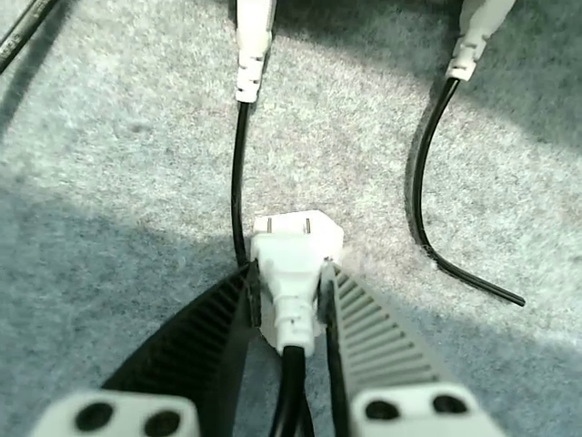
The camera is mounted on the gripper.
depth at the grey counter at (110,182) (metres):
0.151
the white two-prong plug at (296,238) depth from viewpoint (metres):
0.138
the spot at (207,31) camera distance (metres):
0.141
